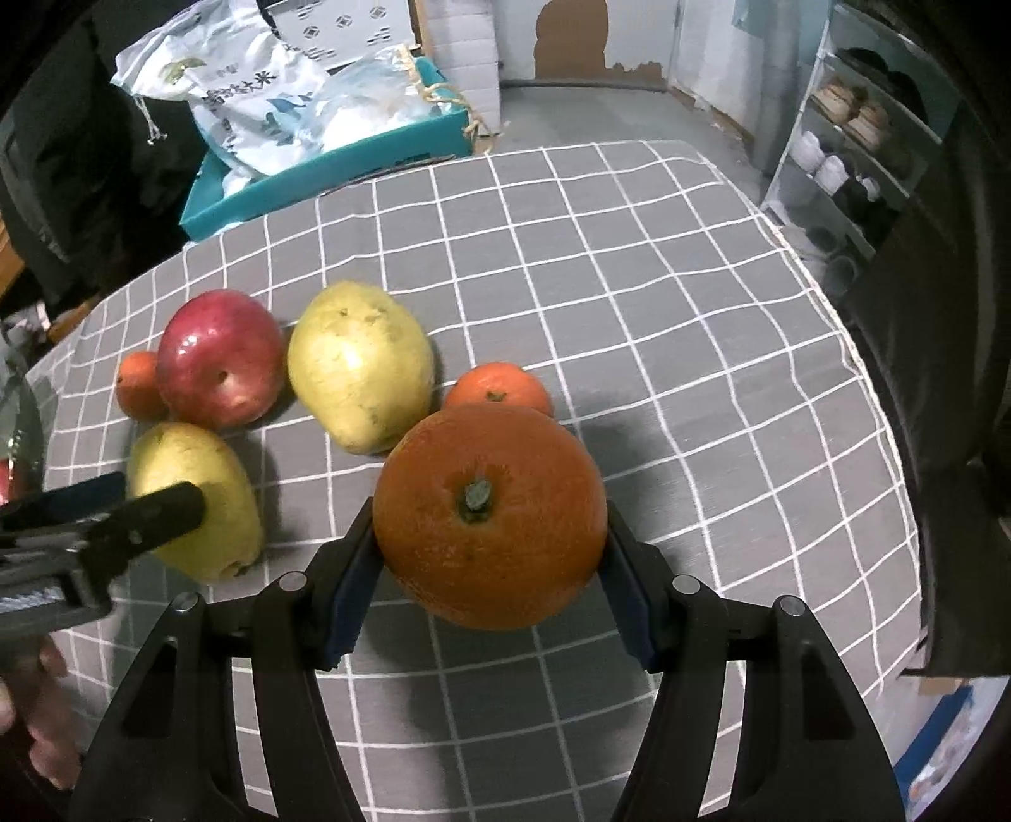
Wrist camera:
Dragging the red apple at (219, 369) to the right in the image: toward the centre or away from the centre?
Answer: toward the centre
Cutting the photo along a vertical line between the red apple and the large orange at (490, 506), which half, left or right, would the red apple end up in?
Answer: left
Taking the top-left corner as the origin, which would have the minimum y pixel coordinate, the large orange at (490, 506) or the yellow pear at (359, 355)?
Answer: the yellow pear
